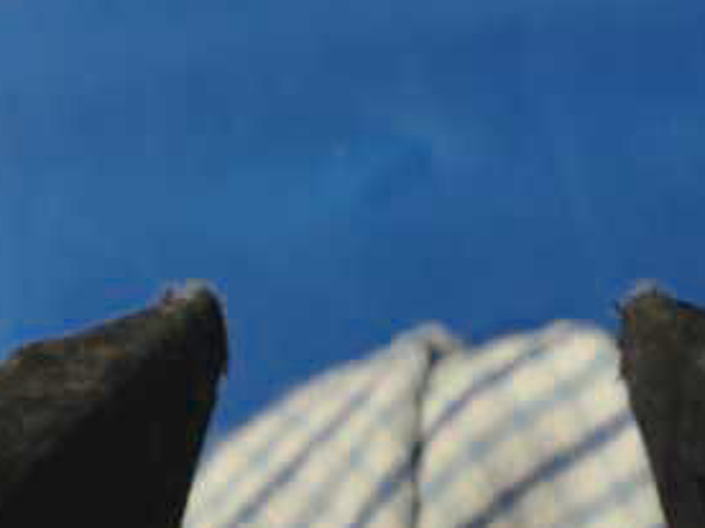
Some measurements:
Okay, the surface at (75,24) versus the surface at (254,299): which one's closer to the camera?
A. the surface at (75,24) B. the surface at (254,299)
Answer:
B
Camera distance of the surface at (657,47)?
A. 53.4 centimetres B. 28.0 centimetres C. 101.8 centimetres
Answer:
A
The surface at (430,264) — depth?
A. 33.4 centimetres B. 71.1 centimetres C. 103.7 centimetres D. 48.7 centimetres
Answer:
D
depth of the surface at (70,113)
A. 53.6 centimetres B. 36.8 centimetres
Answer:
A
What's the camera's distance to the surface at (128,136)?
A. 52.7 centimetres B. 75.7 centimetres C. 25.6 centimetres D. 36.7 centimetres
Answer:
A
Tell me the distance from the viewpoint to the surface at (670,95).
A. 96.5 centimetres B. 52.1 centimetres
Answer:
B
